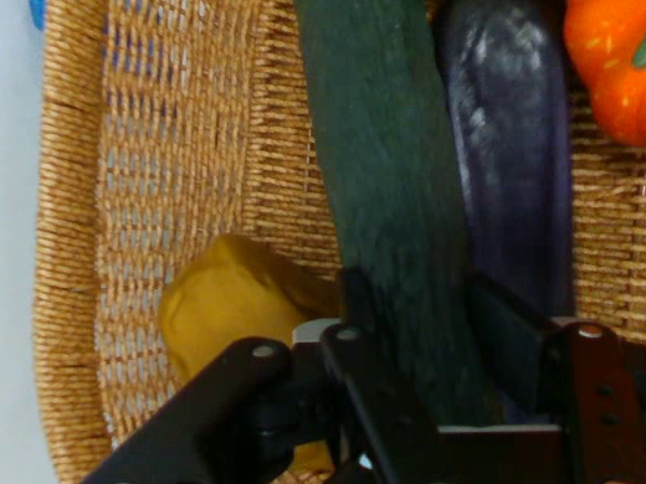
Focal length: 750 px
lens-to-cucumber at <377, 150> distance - 20 cm
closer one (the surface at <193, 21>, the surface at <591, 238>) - The surface at <591, 238>
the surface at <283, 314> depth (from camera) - 25 cm
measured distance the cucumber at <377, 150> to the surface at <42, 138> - 13 cm
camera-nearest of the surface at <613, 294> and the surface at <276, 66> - The surface at <613, 294>
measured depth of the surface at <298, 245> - 30 cm
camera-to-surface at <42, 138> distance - 26 cm
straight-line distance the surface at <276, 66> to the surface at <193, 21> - 4 cm
